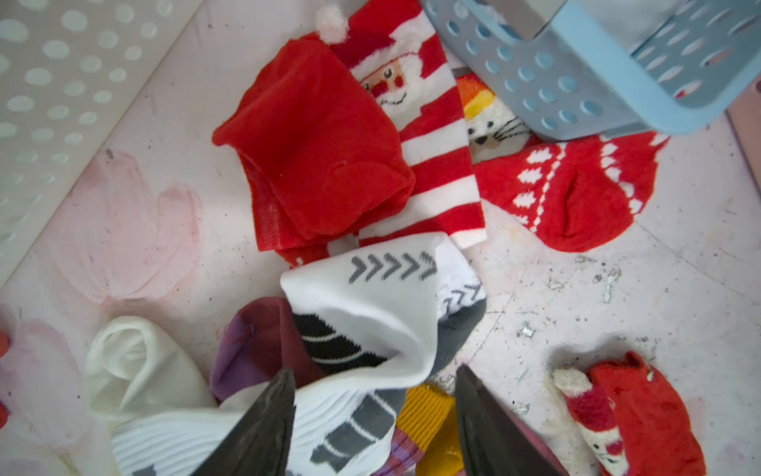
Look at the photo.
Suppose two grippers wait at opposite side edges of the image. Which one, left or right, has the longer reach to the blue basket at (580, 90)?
Left.
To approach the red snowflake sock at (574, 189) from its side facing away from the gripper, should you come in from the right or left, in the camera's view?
Right.
